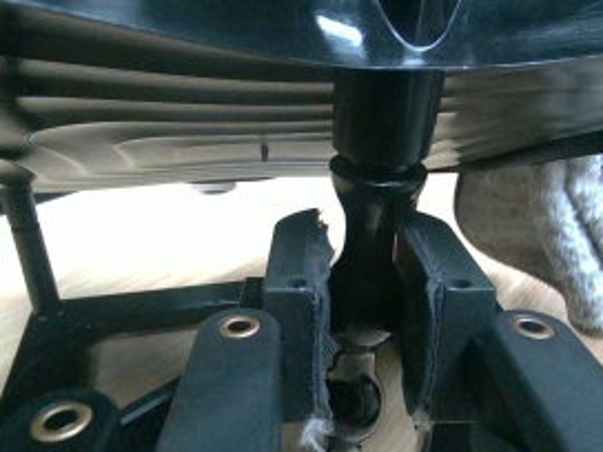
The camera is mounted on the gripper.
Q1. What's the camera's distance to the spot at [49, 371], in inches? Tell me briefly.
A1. The depth of the spot at [49, 371] is 11.1 in.

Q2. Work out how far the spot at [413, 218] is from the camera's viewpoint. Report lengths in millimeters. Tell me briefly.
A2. Seen from the camera, the spot at [413, 218] lies at a depth of 96 mm.

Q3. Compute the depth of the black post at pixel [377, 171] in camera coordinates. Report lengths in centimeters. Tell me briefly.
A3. Along the camera's viewing axis, the black post at pixel [377, 171] is 9.0 cm out.

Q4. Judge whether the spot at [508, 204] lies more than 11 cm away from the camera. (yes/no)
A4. yes

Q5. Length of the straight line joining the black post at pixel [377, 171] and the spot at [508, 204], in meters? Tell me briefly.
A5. The black post at pixel [377, 171] and the spot at [508, 204] are 0.202 m apart.

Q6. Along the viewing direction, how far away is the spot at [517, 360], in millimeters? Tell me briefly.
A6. The spot at [517, 360] is at a depth of 66 mm.

